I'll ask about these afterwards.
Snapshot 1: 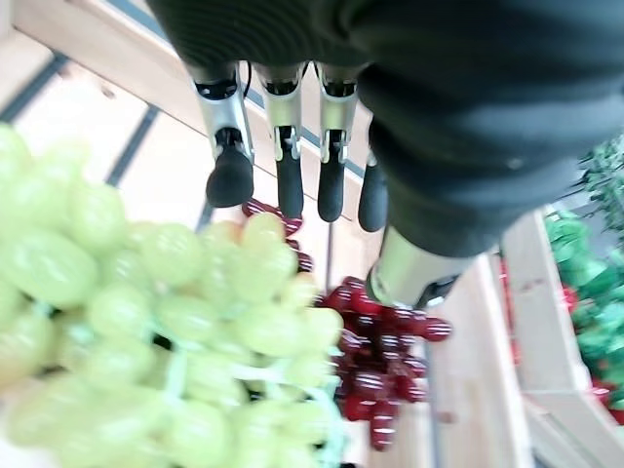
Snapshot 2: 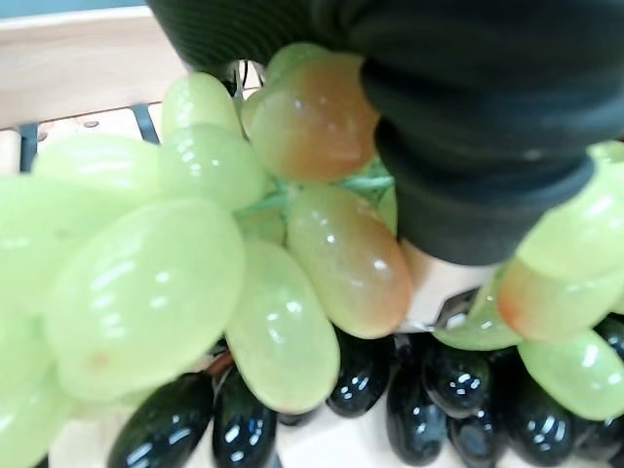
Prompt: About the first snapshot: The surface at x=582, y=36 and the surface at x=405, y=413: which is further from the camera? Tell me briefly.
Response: The farther one is the surface at x=405, y=413.

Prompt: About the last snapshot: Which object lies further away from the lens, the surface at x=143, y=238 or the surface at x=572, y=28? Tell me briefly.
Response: The surface at x=143, y=238, I'd say.

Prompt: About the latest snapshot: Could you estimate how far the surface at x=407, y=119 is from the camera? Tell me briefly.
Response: Roughly 5 centimetres.

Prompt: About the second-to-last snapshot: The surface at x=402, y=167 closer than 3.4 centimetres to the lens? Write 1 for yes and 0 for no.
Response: 0

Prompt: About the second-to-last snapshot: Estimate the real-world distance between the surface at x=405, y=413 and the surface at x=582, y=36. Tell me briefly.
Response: 27 centimetres or so.

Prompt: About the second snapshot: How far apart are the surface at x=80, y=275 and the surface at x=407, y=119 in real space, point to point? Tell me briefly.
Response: It's about 8 centimetres.

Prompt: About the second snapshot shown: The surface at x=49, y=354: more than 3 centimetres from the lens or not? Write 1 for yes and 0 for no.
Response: 1

